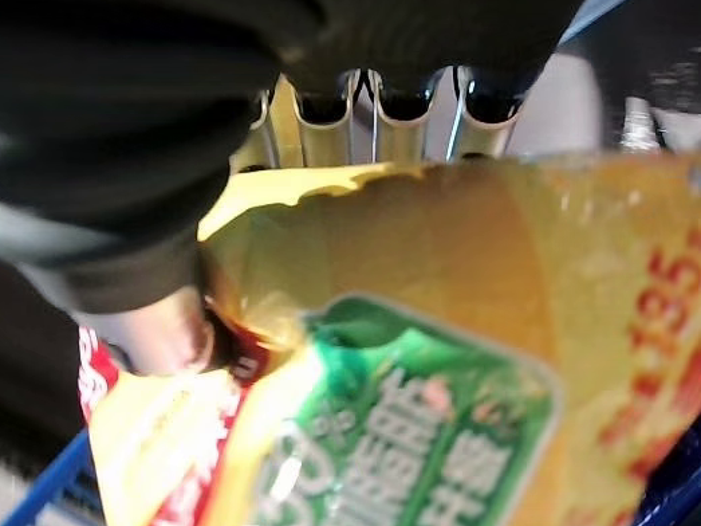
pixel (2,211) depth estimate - 2.4in
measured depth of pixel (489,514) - 4.1in
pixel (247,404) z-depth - 4.8in
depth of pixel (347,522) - 4.0in
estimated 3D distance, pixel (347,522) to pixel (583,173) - 4.4in
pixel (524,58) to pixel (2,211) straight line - 4.2in
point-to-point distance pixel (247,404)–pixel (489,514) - 2.8in
